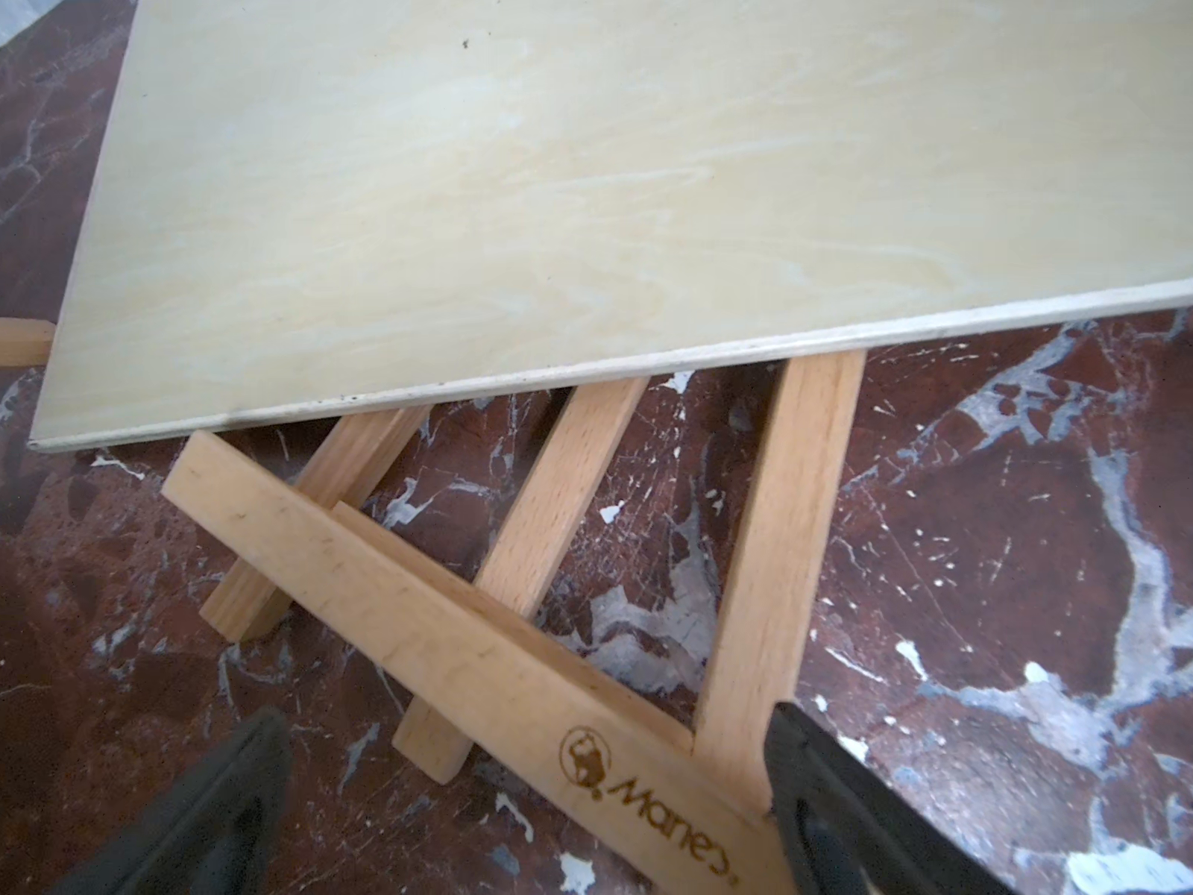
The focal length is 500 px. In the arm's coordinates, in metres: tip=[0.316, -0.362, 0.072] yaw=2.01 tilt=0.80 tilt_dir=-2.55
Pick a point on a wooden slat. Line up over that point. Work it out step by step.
Wooden slat: pixel (567, 473)
Going straight down, the gripper lands at: (534, 720)
Gap right in the image ≈ 0.006 m
Gap up in the image ≈ 0.058 m
Image right, in the arm's axes = (cos(yaw), sin(yaw)) = (cos(2.01), sin(2.01)) = (-0.425, 0.905)
Image up, in the arm's axes = (-sin(yaw), cos(yaw)) = (-0.905, -0.425)
Move = gap right * image right + gap up * image up = 0.006 * (-0.425, 0.905) + 0.058 * (-0.905, -0.425) = (-0.055, -0.019) m
Goal = tip + move = (0.316, -0.362) + (-0.055, -0.019) = (0.261, -0.381) m
Length of the move = sqrt((-0.055)^2 + (-0.019)^2) = 0.058 m
Lined up before moving (within 0.02 m)? 0.058 >= 0.02, so no
